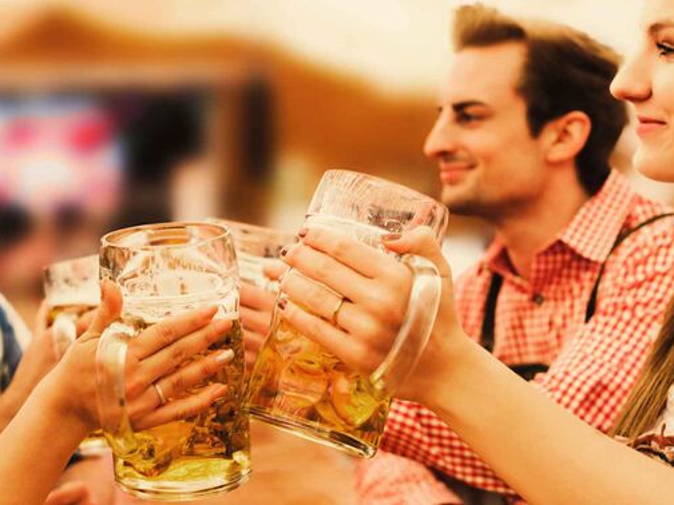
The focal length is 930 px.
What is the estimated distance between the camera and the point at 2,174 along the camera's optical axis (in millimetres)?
3459

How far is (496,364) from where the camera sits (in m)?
0.93

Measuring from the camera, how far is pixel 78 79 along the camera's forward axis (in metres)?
3.67

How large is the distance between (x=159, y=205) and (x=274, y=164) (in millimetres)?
549

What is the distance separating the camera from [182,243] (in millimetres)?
906

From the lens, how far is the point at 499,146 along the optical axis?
2.00 metres

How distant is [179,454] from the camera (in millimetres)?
873

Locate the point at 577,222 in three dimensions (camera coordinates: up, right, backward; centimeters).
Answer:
(6, 46, -181)

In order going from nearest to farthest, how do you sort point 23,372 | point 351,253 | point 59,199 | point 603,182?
point 351,253 < point 23,372 < point 603,182 < point 59,199

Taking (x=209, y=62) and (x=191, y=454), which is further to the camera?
(x=209, y=62)

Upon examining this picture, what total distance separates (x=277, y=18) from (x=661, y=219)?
8.51ft

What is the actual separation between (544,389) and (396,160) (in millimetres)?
2249

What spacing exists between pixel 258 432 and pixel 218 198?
2.19 metres

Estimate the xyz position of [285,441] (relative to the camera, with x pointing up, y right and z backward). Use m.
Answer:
(-0.36, -0.10, -1.76)

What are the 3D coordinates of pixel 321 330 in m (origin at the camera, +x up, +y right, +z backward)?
(-0.07, -0.01, -0.86)

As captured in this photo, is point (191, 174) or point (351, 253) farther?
point (191, 174)

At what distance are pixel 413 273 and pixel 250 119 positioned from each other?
3349mm

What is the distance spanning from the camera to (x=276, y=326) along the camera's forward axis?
910 mm

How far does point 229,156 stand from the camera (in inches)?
159

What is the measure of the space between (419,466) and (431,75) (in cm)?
216

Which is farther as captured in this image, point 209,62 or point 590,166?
point 209,62

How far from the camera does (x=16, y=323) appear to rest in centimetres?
178

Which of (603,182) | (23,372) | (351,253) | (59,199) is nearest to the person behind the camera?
(351,253)
